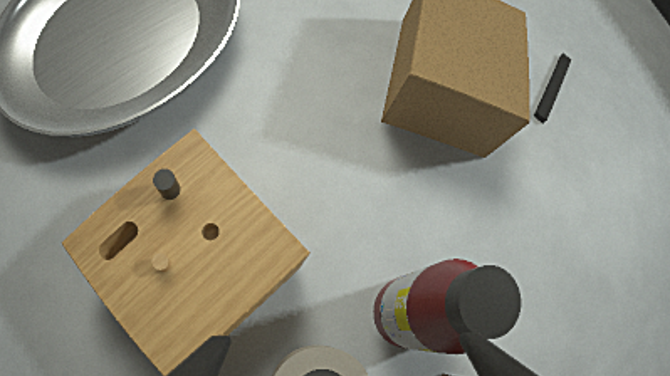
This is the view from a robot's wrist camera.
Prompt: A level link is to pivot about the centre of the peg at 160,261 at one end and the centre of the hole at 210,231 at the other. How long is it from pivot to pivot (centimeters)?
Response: 3 centimeters

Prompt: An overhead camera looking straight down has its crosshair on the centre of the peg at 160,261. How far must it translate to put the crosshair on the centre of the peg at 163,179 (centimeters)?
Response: 4 centimeters

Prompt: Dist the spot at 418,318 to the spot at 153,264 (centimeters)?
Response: 12 centimeters

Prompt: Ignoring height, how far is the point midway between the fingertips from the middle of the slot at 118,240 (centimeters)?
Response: 11 centimeters

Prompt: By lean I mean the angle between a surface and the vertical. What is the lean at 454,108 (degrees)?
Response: 0 degrees

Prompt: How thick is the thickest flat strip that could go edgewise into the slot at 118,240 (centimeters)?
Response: 1 centimeter

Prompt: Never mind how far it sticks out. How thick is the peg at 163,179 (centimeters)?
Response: 1 centimeter

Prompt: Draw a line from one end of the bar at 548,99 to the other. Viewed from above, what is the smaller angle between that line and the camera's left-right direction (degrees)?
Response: 54 degrees

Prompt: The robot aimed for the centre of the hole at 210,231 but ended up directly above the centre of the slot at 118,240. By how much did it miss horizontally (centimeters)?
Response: 4 centimeters

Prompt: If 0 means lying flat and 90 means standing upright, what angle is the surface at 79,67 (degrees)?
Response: 0 degrees

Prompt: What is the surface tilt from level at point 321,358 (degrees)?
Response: 0 degrees

